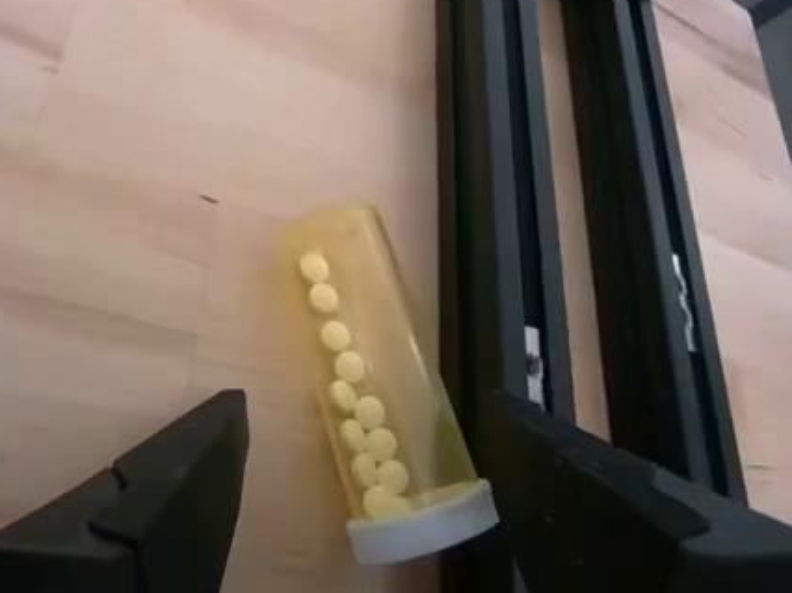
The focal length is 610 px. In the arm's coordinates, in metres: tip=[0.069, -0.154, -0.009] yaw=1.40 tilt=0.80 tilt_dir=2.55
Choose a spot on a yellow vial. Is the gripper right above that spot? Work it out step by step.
Yellow vial: at (382, 382)
Spot straight below the gripper: (370, 409)
Error right in the picture ≈ 0.002 m
Error up in the picture ≈ 0.004 m
Picture right, in the arm's axes = (cos(yaw), sin(yaw)) = (cos(1.40), sin(1.40)) = (0.170, 0.985)
Picture up, in the arm's axes = (-sin(yaw), cos(yaw)) = (-0.985, 0.170)
Move = error right × picture right + error up × picture up = 0.002 × (0.170, 0.985) + 0.004 × (-0.985, 0.170) = (-0.004, 0.003) m
Target = tip + move = (0.069, -0.154) + (-0.004, 0.003) = (0.065, -0.151) m
Length of the move = √((-0.004)² + 0.003²) = 0.005 m
Lined up (within 0.02 m)? 0.005 < 0.02, so yes
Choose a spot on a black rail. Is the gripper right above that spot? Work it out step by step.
Black rail: at (475, 214)
Spot straight below the gripper: (370, 409)
Error right in the picture ≈ 0.027 m
Error up in the picture ≈ 0.045 m
Picture right, in the arm's axes = (cos(yaw), sin(yaw)) = (cos(1.40), sin(1.40)) = (0.170, 0.985)
Picture up, in the arm's axes = (-sin(yaw), cos(yaw)) = (-0.985, 0.170)
Move = error right × picture right + error up × picture up = 0.027 × (0.170, 0.985) + 0.045 × (-0.985, 0.170) = (-0.040, 0.034) m
Target = tip + move = (0.069, -0.154) + (-0.040, 0.034) = (0.029, -0.120) m
Length of the move = √((-0.040)² + 0.034²) = 0.052 m
Lined up (within 0.02 m)? 0.052 ≥ 0.02, so no
